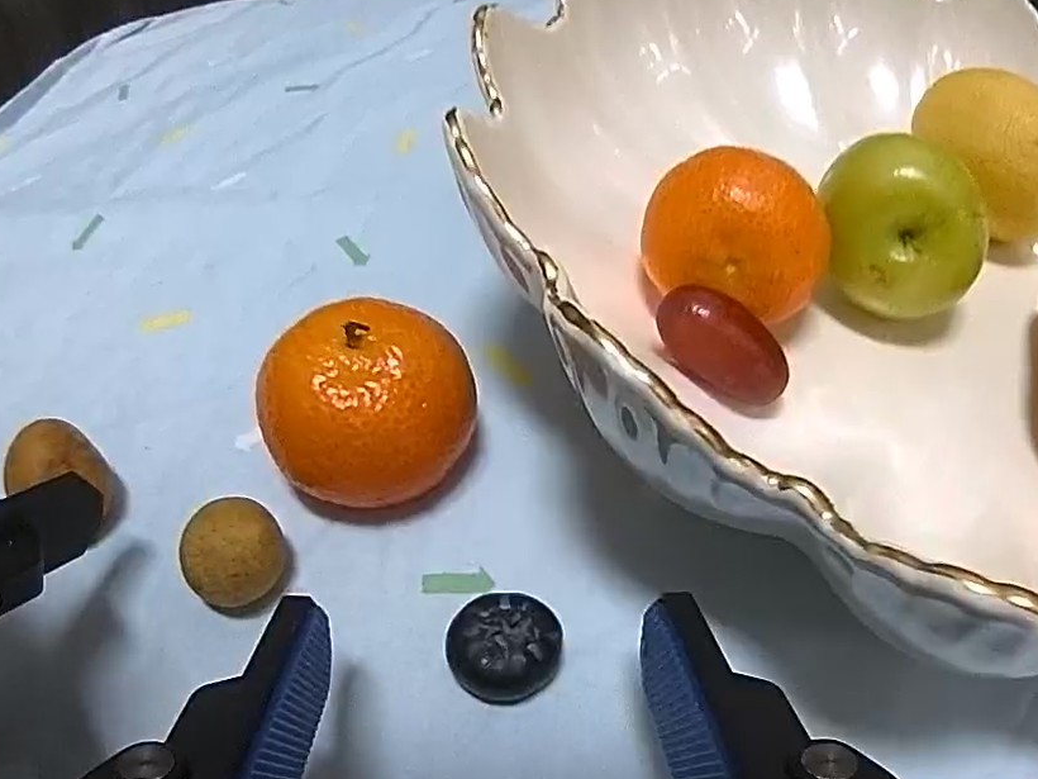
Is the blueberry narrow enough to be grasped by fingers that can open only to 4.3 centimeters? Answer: yes
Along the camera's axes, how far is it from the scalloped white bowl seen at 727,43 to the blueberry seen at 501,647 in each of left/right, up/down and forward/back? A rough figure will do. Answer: left: 8 centimeters; down: 17 centimeters; back: 11 centimeters
